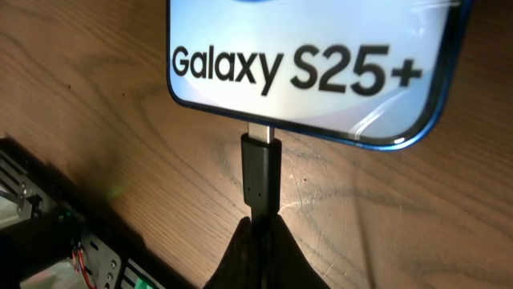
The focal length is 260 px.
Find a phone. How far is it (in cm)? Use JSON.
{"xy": [330, 69], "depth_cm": 5.8}
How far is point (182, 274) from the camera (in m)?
0.29
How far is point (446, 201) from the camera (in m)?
0.18
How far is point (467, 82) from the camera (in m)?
0.17
